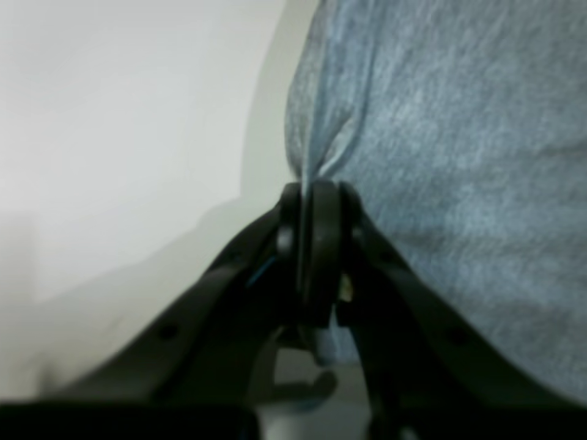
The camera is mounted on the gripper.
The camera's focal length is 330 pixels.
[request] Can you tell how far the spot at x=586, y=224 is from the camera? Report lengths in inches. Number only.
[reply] 5.3
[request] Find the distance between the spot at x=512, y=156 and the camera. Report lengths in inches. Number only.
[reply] 5.1
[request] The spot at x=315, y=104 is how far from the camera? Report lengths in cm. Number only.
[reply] 11.7
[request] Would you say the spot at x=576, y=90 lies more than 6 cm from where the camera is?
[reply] Yes.
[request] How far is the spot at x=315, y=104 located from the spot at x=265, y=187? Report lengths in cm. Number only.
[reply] 3.8
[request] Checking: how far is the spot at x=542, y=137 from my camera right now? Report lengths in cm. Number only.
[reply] 13.1
